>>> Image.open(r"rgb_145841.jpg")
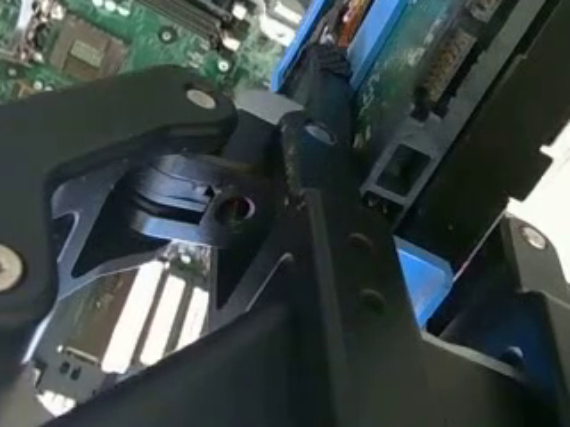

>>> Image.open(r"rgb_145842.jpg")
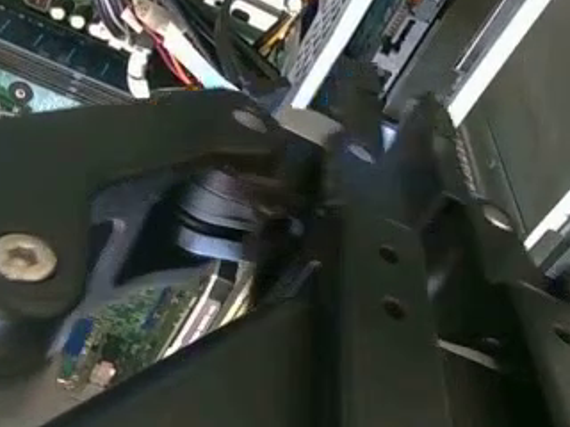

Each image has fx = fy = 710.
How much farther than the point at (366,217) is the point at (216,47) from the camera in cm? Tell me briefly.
by 17.4 centimetres
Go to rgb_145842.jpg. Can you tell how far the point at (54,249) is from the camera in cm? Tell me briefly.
7.4 centimetres from the camera.
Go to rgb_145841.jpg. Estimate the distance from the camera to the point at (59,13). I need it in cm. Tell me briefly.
Looks like 43.0 centimetres.
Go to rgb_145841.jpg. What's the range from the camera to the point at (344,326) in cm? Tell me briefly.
Close to 7.5 centimetres.
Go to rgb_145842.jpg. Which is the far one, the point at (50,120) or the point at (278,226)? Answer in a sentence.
The more distant is the point at (278,226).
